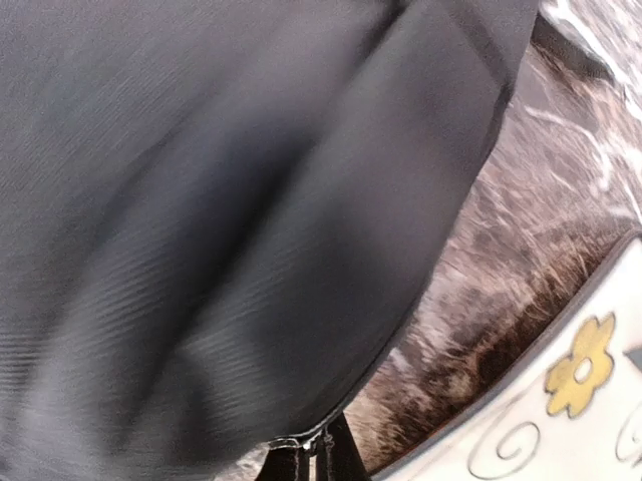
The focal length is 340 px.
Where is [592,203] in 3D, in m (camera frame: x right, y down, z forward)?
(0.128, -0.017, 0.120)

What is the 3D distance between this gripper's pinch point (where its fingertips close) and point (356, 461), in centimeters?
3.3

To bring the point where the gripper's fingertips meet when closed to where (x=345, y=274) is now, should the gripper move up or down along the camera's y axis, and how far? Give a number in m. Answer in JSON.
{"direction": "up", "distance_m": 0.040}

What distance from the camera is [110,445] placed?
117mm

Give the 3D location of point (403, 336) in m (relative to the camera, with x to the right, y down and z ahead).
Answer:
(0.034, 0.036, 0.122)

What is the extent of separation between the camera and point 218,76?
122 mm

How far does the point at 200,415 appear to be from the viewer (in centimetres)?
12.0

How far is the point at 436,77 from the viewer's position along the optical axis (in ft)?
0.396

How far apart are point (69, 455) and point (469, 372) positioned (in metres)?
0.185

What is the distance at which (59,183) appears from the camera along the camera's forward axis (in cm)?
11.9

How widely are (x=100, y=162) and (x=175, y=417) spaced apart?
10.9 cm

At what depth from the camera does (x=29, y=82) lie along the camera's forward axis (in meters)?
0.117

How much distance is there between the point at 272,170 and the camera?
12.1cm

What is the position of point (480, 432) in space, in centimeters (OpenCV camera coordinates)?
(6.7, 7.5, 11.0)

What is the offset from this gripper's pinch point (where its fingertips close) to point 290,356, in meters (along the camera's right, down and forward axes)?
(-0.008, -0.011, 0.023)

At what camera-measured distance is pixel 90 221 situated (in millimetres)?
120

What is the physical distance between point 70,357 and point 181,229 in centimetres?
7.7

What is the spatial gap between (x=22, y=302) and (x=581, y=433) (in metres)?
0.266

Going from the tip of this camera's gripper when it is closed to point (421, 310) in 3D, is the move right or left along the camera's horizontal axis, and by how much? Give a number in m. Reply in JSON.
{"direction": "right", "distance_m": 0.041}

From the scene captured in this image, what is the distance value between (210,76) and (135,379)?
0.411 feet

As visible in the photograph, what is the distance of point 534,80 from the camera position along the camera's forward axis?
0.122 metres

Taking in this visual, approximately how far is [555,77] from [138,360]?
0.732ft
